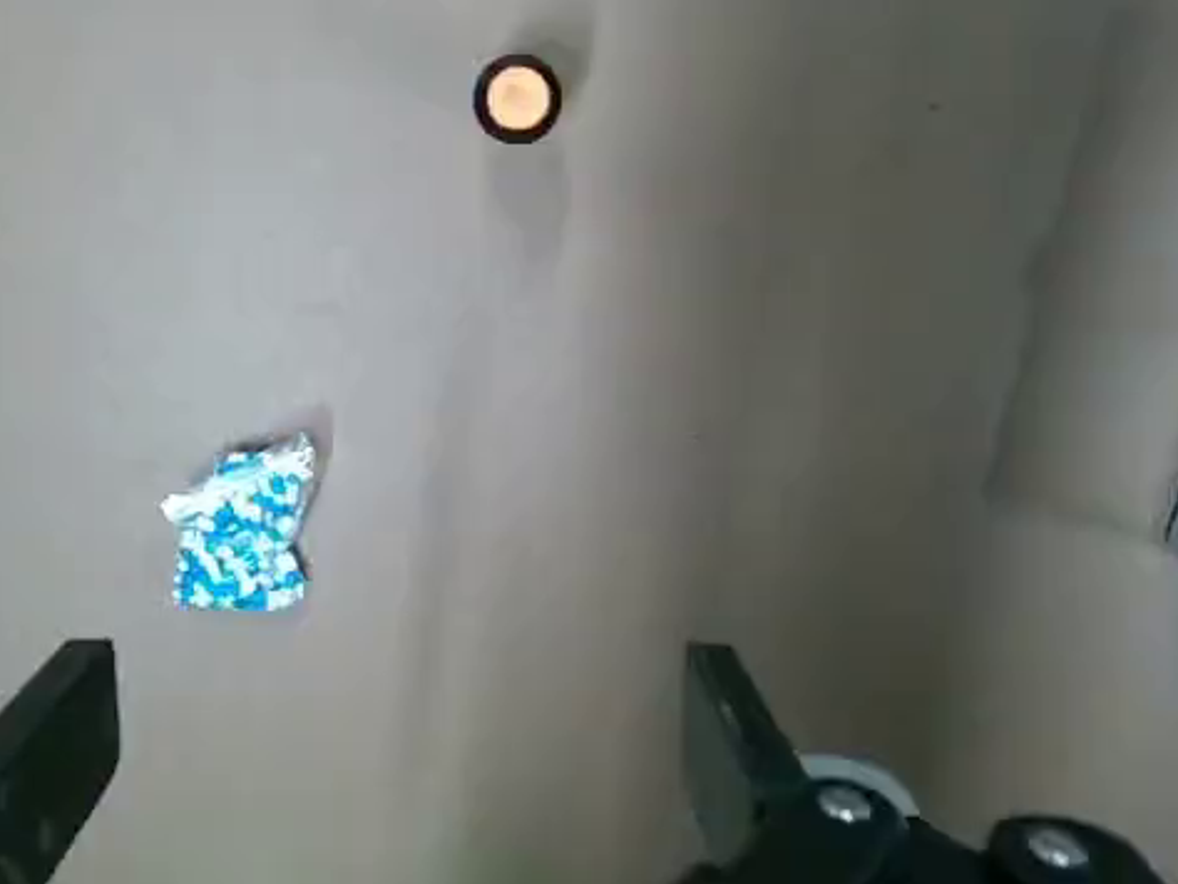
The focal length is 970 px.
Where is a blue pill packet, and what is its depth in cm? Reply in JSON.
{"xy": [244, 525], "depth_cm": 60.3}
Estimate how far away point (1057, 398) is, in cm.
57.4
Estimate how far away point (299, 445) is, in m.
0.597
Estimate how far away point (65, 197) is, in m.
0.572
